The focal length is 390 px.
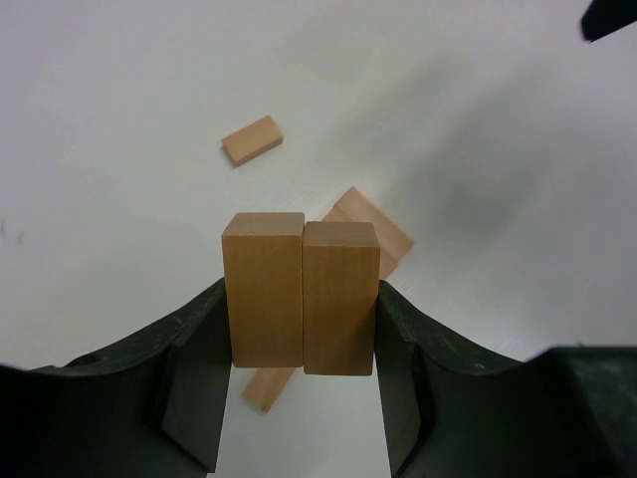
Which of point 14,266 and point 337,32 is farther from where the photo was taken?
point 337,32

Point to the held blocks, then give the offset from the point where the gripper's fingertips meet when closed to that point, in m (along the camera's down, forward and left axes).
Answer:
(264, 289), offset (-0.002, -0.022, 0.012)

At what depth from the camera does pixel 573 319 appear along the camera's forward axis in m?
0.35

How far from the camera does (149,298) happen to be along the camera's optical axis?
32.5cm

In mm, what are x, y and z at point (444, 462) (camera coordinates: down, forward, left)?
(40, 69, -22)

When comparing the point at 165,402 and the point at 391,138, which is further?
the point at 391,138

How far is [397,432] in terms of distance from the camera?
0.327ft

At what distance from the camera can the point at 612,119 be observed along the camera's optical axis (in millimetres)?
399

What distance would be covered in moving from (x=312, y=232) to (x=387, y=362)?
48 millimetres

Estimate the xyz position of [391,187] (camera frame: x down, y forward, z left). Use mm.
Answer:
(-48, 364, -65)

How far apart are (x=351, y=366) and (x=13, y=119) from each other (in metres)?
0.39

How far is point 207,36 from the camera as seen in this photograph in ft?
1.25

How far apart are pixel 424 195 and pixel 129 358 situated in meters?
0.33

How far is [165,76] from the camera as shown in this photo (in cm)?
36.8

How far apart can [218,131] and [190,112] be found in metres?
0.03

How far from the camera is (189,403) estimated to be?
0.300ft

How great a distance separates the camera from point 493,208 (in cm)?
36.8

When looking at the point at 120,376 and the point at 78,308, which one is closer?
the point at 120,376
